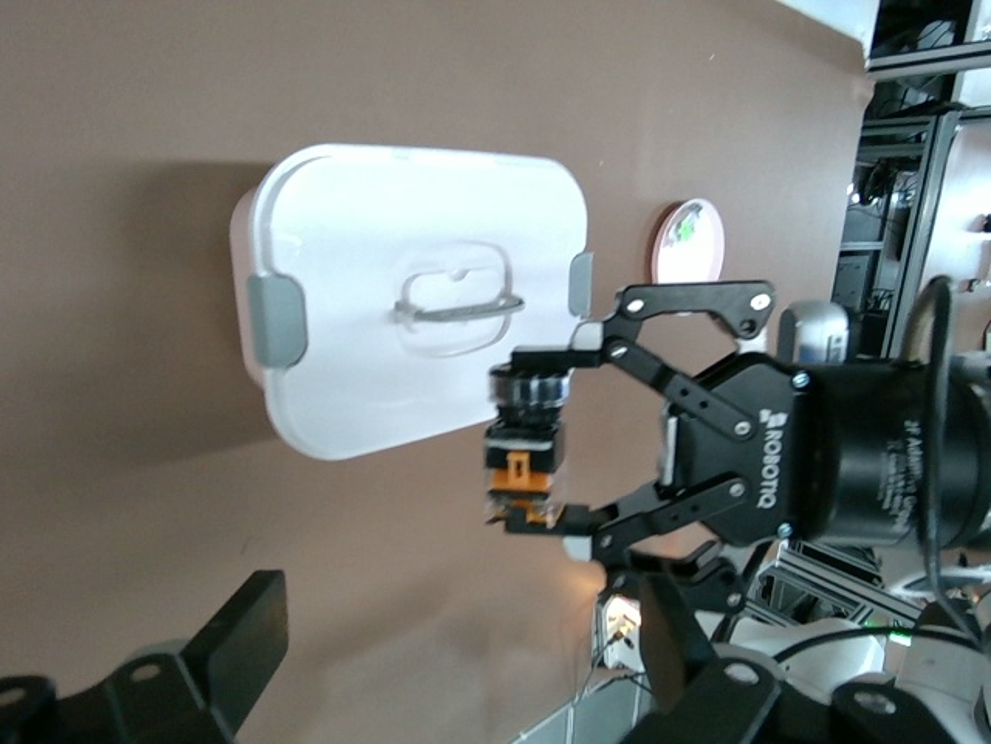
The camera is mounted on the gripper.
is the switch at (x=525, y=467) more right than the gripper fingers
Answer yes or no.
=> yes
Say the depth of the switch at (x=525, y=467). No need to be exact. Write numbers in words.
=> twenty-three centimetres
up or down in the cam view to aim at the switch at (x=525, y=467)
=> up
